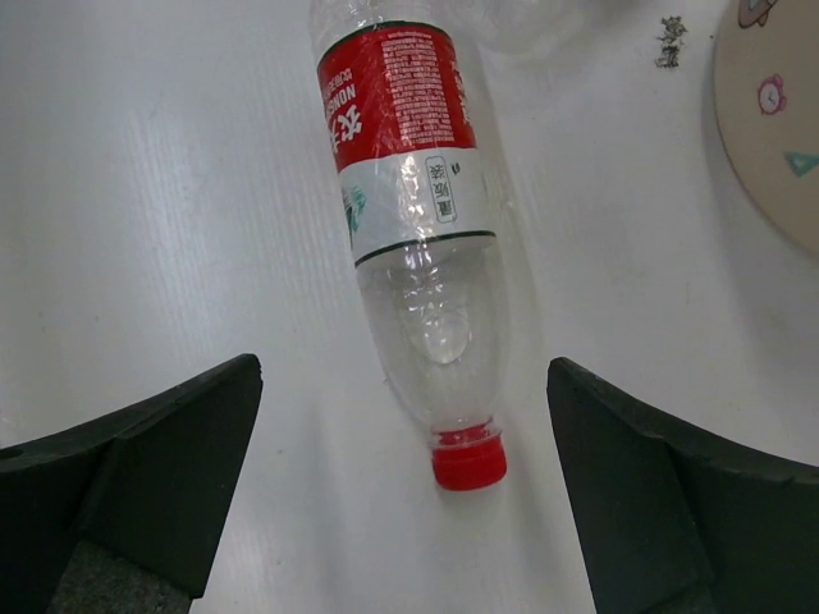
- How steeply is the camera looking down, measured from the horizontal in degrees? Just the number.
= 87
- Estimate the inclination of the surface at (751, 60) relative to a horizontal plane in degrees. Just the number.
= 85
